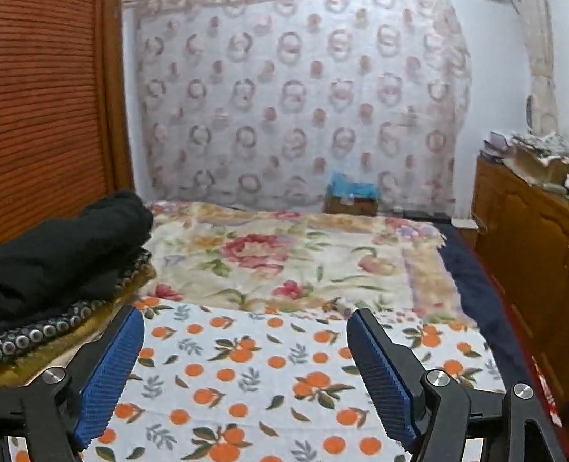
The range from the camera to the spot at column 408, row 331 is 41cm.
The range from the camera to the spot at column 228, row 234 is 133cm.
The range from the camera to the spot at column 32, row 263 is 30cm.
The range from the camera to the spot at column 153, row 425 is 27cm.
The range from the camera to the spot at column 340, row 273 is 107cm.
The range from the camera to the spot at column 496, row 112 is 179cm.
